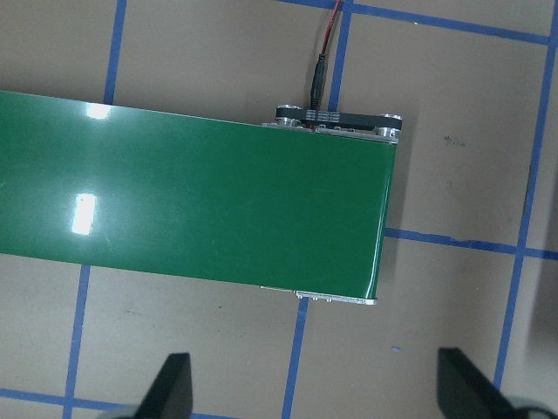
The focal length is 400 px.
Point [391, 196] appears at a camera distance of 45.1 centimetres.
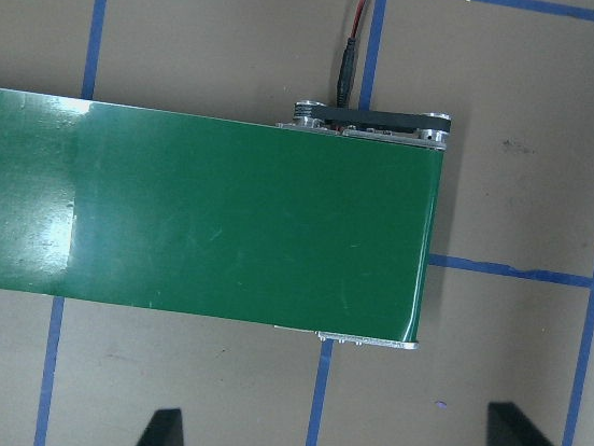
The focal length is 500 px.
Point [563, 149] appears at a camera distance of 45.1 centimetres.
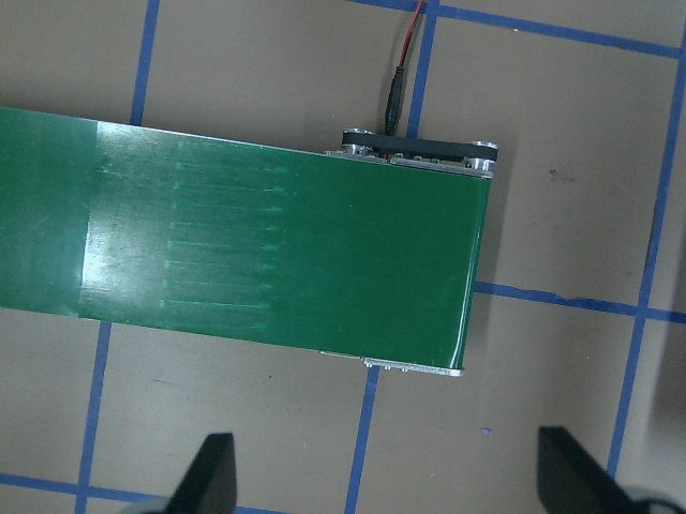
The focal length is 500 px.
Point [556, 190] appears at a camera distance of 44.9 centimetres.
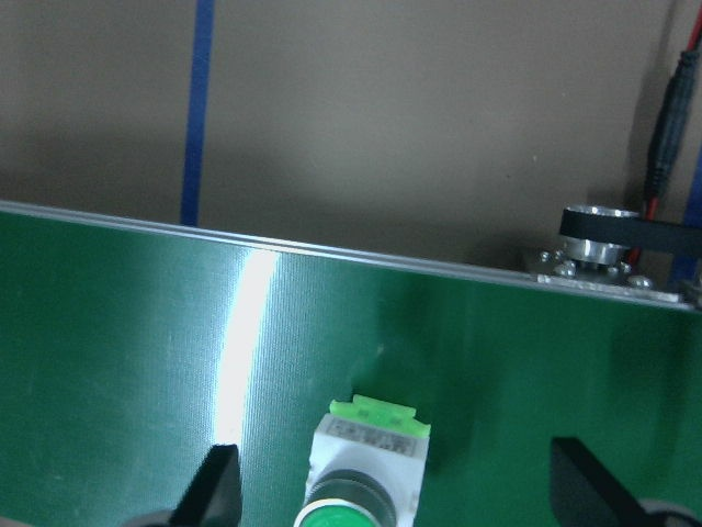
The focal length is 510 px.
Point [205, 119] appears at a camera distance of 26.2 centimetres.
